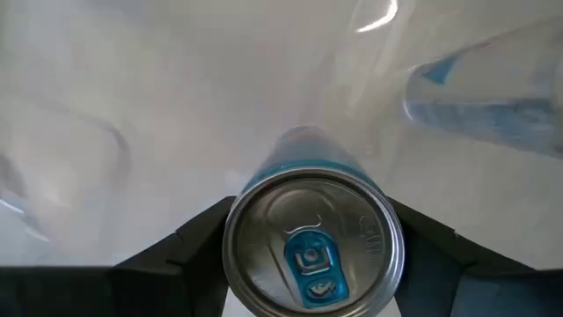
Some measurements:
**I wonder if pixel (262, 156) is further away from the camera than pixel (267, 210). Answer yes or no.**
Yes.

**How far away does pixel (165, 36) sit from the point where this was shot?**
About 21.3 cm.

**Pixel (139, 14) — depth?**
About 21.1 cm.

